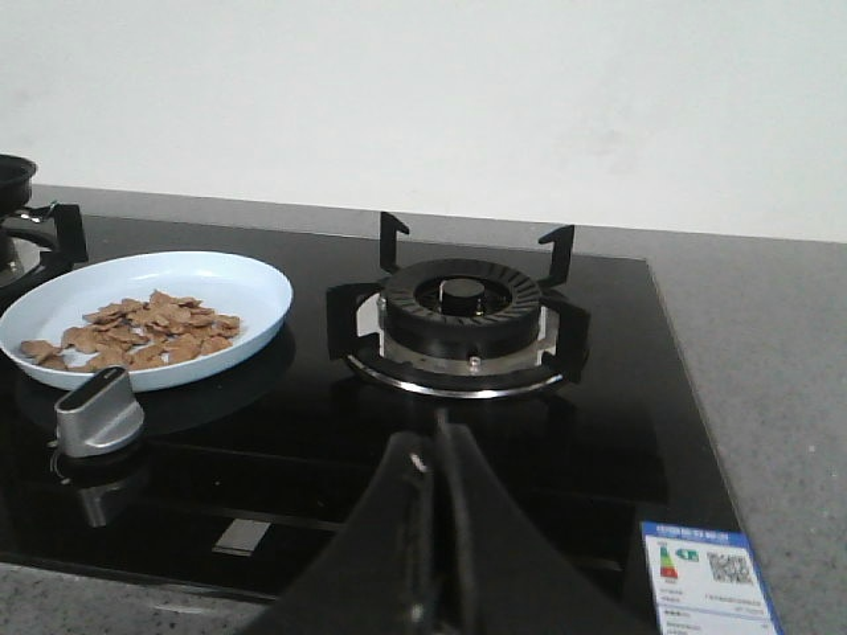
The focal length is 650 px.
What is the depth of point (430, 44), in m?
0.650
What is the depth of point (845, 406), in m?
0.400
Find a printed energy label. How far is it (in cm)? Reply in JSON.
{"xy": [700, 577], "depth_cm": 27.3}
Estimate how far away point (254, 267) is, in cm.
50.5
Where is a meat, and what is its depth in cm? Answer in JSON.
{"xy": [140, 332], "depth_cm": 43.8}
